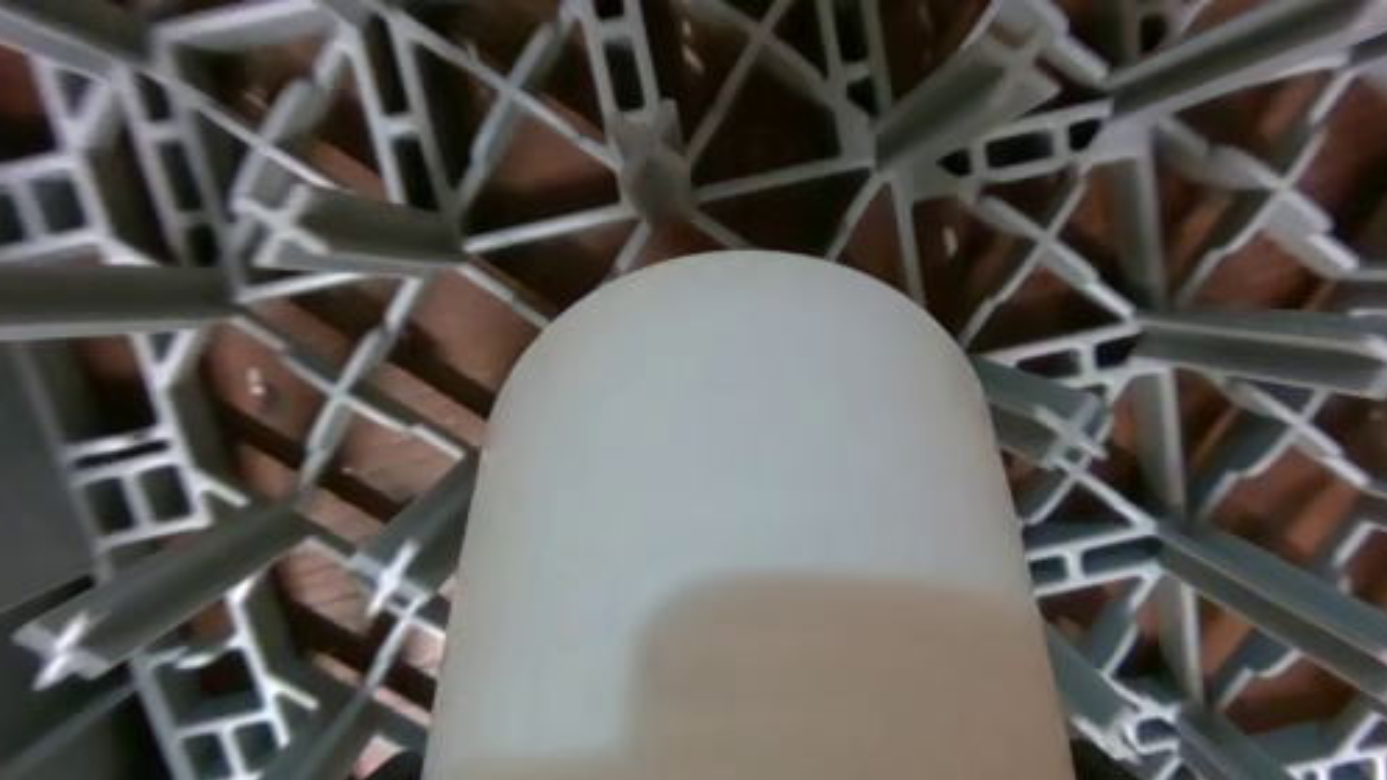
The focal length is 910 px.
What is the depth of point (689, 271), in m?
0.100
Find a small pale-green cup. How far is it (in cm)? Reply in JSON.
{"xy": [750, 642], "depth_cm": 7.4}
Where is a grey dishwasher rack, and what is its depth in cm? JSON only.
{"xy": [182, 419], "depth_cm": 20.8}
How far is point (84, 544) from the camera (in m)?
0.207
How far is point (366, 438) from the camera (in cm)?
22.3
